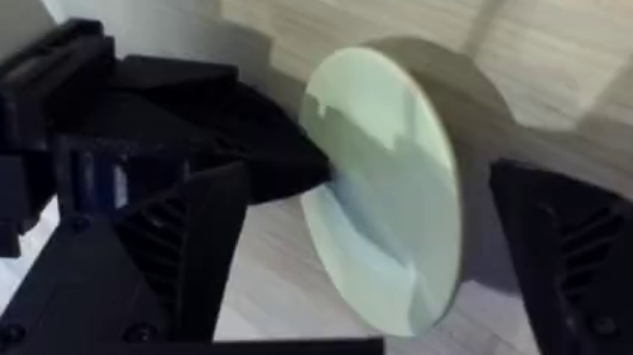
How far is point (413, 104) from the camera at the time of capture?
18.4cm

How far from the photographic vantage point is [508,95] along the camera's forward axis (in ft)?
0.655

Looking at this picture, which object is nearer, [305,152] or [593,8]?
[593,8]

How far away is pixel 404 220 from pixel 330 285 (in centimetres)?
9.4

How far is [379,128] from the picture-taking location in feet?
0.681

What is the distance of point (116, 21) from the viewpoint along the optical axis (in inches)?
12.74

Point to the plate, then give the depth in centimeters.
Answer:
(386, 190), 21.3 centimeters

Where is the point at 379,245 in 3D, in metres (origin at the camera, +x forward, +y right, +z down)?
(0.227, 0.026, 0.028)

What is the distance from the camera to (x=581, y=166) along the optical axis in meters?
0.192

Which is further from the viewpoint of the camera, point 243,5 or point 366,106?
point 243,5

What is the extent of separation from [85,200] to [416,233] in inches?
4.78

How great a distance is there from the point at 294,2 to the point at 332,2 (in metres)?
0.021

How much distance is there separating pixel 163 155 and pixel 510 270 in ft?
0.468

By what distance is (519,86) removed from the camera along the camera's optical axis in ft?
0.643

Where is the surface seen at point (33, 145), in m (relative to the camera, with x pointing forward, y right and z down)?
(0.194, -0.094, -0.011)

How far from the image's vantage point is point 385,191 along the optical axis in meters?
0.214

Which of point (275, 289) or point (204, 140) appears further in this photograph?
point (275, 289)

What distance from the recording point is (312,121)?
24.9 cm
